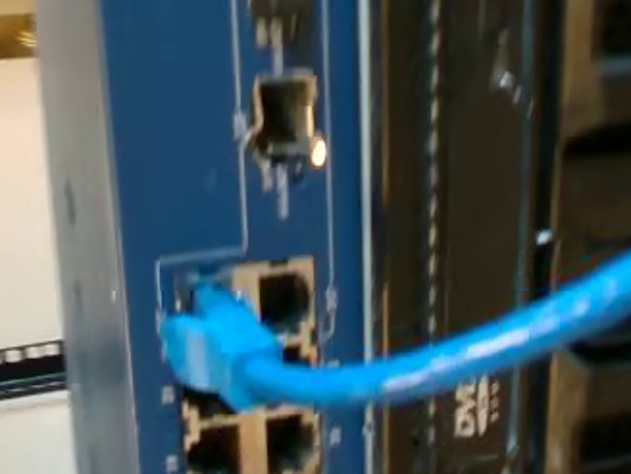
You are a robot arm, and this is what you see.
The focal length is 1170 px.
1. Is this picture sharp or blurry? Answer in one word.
Blurry
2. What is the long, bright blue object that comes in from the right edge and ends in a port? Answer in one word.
Cable
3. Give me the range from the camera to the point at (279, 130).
19.8 centimetres.
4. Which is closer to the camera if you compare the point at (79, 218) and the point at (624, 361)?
The point at (624, 361).
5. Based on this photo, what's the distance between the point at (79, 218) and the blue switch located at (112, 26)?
7.7 centimetres.
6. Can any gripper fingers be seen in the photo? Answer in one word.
No
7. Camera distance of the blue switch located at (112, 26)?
18.6 centimetres.
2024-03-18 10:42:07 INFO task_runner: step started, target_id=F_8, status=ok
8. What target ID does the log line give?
The target ID is F_8
